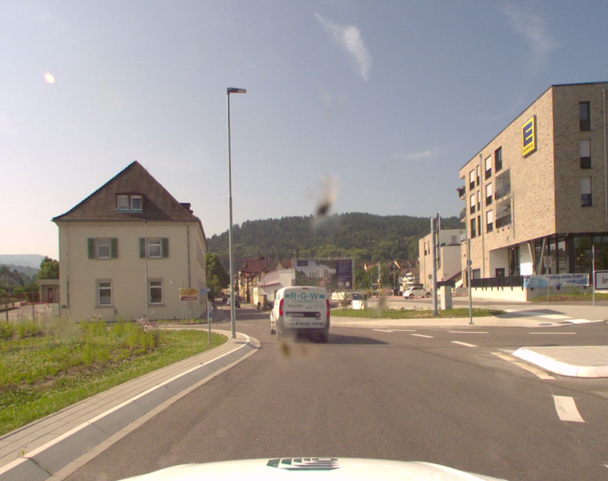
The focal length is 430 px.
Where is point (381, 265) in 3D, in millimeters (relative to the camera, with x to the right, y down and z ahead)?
(4459, 1513, 25391)

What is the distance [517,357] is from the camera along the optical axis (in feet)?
33.9

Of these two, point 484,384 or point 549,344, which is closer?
point 484,384

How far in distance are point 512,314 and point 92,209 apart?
33323 mm

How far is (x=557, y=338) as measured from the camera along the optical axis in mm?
13945

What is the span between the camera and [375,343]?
14126 mm

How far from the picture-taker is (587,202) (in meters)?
36.9

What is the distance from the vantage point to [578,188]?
36668 mm

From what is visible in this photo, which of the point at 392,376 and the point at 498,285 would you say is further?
the point at 498,285

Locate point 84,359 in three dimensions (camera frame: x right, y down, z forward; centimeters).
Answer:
(-454, 243, 861)

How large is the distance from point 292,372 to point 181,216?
105 ft

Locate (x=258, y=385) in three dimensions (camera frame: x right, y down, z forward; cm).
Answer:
(-79, 244, 710)

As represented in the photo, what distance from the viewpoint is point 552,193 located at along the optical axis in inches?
1469

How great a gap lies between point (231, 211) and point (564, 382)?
10196mm

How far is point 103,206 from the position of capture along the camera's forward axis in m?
37.7

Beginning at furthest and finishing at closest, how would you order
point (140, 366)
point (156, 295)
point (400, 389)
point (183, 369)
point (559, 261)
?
point (156, 295) → point (559, 261) → point (140, 366) → point (183, 369) → point (400, 389)

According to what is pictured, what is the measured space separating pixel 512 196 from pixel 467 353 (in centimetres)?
3876

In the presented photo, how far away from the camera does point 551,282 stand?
3406 centimetres

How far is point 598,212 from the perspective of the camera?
119 feet

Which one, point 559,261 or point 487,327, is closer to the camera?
point 487,327

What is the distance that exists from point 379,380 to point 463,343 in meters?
7.08

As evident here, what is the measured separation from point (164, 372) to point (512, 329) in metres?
15.0

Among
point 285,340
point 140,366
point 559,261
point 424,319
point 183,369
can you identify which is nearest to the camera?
point 183,369
